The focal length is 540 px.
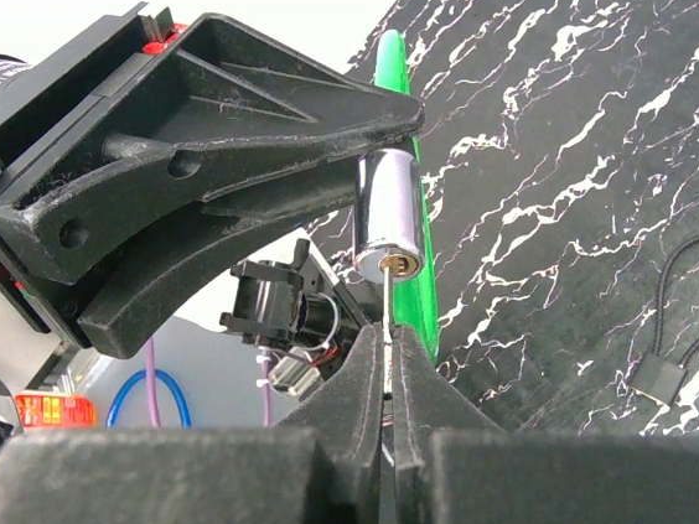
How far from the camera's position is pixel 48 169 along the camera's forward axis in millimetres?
135

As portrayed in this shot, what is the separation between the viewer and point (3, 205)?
128mm

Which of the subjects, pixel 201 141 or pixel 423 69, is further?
pixel 423 69

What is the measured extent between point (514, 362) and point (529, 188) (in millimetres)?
169

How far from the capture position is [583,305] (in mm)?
450

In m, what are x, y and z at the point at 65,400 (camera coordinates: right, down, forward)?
(-0.422, 0.207, 0.834)

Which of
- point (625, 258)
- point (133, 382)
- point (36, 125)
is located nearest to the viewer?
point (36, 125)

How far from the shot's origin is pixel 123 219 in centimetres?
14.5

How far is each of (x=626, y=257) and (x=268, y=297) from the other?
319 mm

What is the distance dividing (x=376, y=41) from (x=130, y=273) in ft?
2.049

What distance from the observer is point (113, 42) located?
0.549ft

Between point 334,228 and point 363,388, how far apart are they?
57.0 centimetres

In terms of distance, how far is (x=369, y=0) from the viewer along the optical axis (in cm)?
72.7

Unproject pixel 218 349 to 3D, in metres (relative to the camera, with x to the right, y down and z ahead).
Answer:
(-0.172, 0.117, 0.730)

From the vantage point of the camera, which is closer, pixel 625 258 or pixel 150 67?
pixel 150 67

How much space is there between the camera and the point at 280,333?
50.9 cm

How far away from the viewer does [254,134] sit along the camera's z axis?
16.8 centimetres

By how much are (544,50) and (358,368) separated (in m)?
0.539

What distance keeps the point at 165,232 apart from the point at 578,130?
0.438 meters

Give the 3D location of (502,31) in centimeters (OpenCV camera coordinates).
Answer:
(17.0, -25.6, 58.4)

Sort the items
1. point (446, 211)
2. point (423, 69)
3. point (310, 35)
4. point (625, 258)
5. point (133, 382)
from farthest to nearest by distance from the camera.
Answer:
point (133, 382)
point (310, 35)
point (423, 69)
point (446, 211)
point (625, 258)

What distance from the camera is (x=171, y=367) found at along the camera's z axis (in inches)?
30.77

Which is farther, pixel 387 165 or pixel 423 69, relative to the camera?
pixel 423 69
